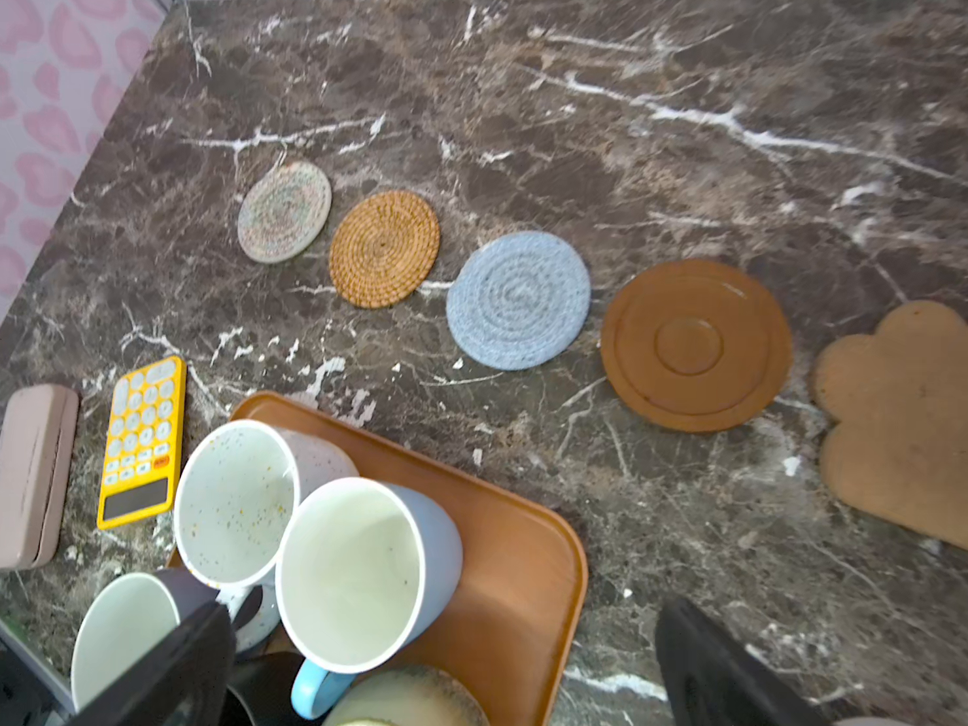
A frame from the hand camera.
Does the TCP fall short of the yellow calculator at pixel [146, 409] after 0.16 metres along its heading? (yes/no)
yes
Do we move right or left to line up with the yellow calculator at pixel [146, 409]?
left
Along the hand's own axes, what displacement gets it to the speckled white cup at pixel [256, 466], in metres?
0.130 metres to the left; 0.111 metres down; 0.194 metres forward
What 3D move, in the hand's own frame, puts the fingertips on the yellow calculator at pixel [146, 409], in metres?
0.273 metres to the left; 0.128 metres down; 0.297 metres forward
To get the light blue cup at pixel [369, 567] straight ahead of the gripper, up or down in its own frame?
down
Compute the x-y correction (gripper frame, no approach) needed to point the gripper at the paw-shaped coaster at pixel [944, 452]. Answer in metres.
0.270 metres to the right; 0.053 metres down
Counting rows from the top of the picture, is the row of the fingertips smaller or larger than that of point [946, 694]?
smaller
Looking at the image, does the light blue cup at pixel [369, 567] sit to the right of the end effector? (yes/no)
no
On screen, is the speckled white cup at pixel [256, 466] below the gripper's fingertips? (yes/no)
no
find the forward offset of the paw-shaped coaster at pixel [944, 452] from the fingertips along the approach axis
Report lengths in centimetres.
12.6 centimetres
